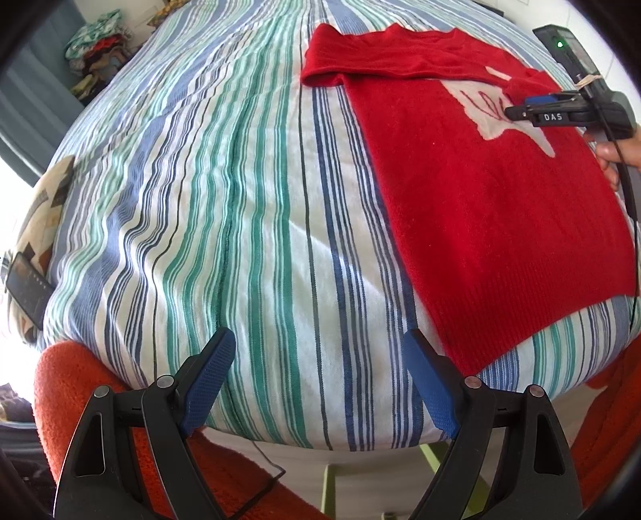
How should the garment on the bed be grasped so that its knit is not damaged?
Gently pinch a fold, without pulling.
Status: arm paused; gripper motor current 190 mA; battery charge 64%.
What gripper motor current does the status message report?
The reported gripper motor current is 190 mA.
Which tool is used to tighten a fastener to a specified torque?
A torque wrench.
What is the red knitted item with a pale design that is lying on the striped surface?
A sweater.
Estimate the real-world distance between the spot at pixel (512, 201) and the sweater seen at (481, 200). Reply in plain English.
I'd say 3.1 centimetres.
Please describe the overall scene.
A red knitted garment with a pale design lies on a bed covered in white fabric with blue and green stripes. Two black gripper jaws with blue pads extend from the bottom of the view, and a hand at the right holds another black device. Orange-red fabric is visible in both lower corners, and a dark phone-like object is at the left edge.
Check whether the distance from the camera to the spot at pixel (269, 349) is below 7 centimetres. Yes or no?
No.
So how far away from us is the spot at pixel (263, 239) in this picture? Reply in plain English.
I'd estimate 16.1 centimetres.
